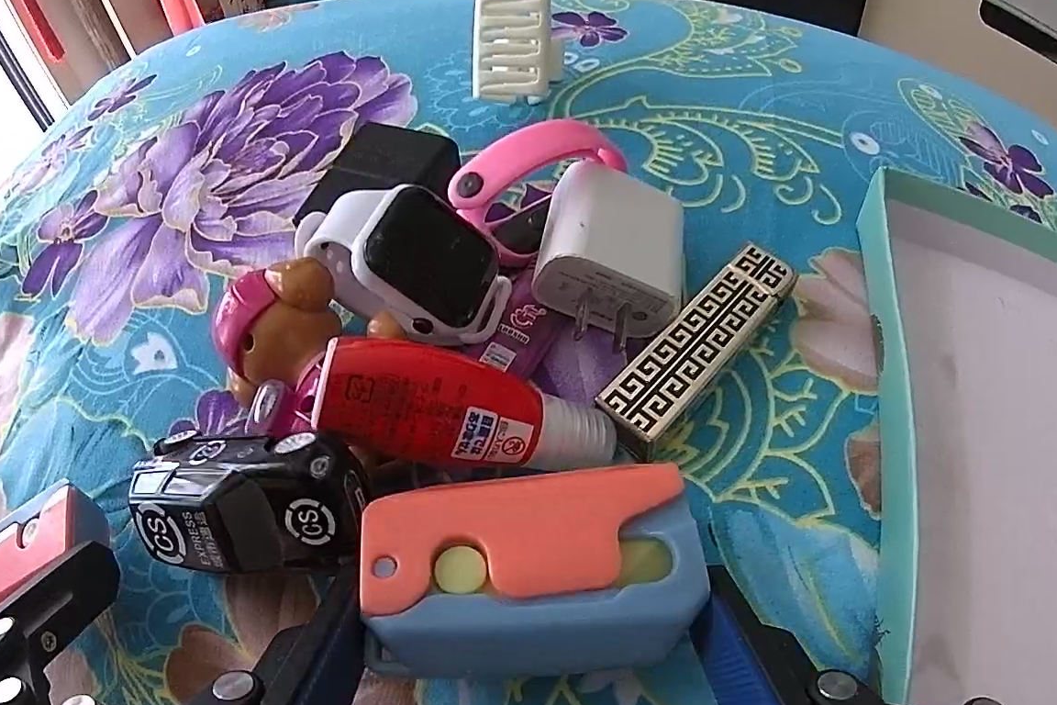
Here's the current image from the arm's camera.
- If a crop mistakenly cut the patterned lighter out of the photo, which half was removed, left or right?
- right
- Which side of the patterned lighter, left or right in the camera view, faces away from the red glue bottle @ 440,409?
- right
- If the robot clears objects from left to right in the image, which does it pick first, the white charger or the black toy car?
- the black toy car
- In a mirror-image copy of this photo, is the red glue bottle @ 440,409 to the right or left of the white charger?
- right
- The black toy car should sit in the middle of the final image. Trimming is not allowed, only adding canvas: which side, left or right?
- left
